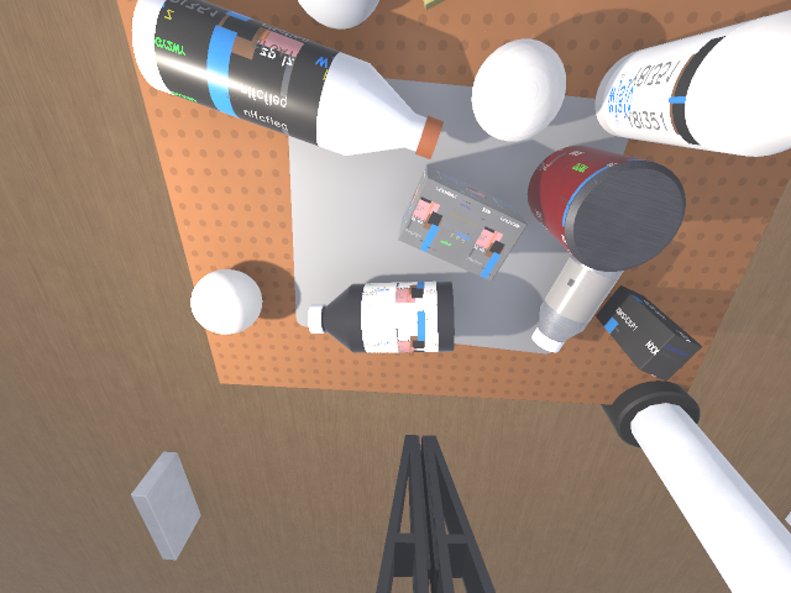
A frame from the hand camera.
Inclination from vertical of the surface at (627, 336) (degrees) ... 0
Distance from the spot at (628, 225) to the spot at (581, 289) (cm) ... 10.4
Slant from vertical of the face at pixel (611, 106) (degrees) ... 0
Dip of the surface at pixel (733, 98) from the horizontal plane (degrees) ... 65
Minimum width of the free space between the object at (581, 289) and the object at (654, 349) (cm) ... 2.2
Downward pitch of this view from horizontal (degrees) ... 63
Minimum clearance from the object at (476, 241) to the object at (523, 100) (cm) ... 4.4
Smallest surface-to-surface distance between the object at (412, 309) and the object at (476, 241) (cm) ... 2.9
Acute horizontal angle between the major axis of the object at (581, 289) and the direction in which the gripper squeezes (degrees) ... 74
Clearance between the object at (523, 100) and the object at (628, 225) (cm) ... 2.9
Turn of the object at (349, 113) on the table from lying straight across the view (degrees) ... 18
